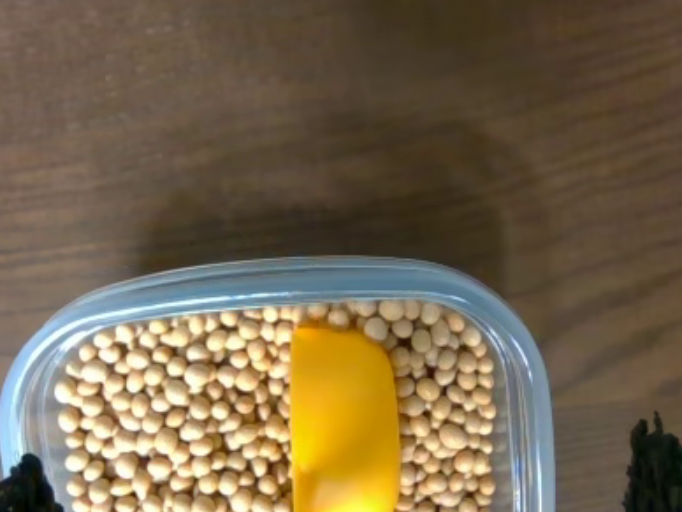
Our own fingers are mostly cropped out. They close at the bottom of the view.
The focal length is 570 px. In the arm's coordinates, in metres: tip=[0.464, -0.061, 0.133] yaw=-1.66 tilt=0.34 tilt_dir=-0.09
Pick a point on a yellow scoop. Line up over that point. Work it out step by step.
Yellow scoop: pixel (343, 428)
Spot straight below the gripper: (325, 396)
Error right in the image ~ 0.005 m
Error up in the image ~ -0.010 m
Image right, in the arm's axes = (cos(yaw), sin(yaw)) = (cos(-1.66), sin(-1.66)) = (-0.089, -0.996)
Image up, in the arm's axes = (-sin(yaw), cos(yaw)) = (0.996, -0.089)
Move = error right * image right + error up * image up = 0.005 * (-0.089, -0.996) + (-0.010) * (0.996, -0.089) = (-0.010, -0.004) m
Goal = tip + move = (0.464, -0.061) + (-0.010, -0.004) = (0.454, -0.065) m
Length of the move = sqrt((-0.010)**2 + (-0.004)**2) = 0.011 m
Lined up before the move (within 0.02 m)? 0.011 < 0.02, so yes
